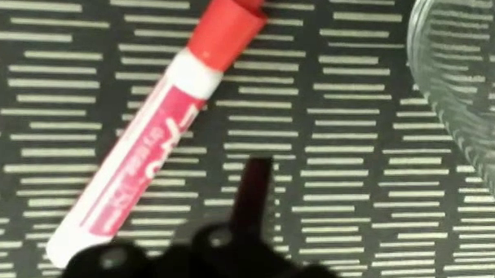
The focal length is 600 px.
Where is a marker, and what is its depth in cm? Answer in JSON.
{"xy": [153, 129], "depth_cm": 20.0}
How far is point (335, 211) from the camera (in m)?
0.248
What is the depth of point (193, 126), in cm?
22.0
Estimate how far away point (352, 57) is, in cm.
21.9
